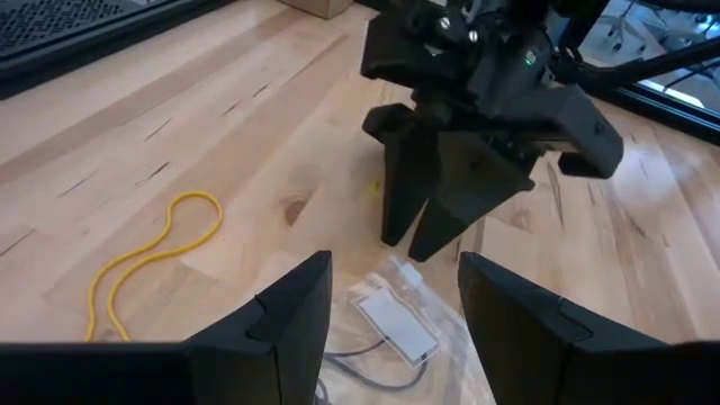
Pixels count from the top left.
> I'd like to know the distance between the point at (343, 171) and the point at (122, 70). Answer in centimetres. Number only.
21.5
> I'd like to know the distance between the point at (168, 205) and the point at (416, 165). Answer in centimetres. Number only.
16.3
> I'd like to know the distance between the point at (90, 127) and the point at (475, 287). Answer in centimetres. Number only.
29.3
